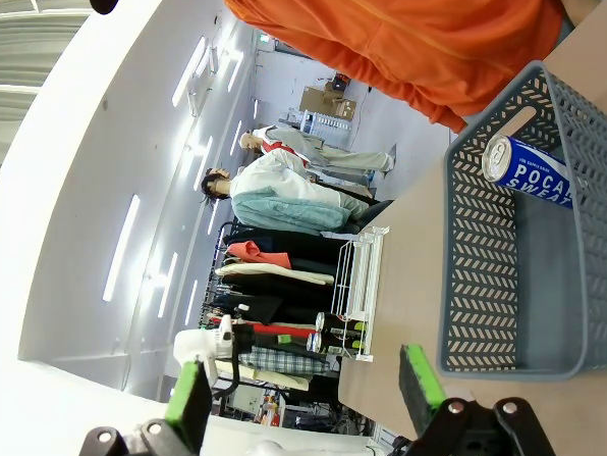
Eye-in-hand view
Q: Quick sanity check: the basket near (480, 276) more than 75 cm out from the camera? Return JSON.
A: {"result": false}
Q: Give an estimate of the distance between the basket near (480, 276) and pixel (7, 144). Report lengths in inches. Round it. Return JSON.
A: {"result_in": 112}
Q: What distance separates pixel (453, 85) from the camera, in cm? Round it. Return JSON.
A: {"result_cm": 63}
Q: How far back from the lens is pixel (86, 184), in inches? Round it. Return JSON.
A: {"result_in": 93}
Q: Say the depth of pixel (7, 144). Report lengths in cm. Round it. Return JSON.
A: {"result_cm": 196}
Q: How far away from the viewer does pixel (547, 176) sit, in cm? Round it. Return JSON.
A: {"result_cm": 35}
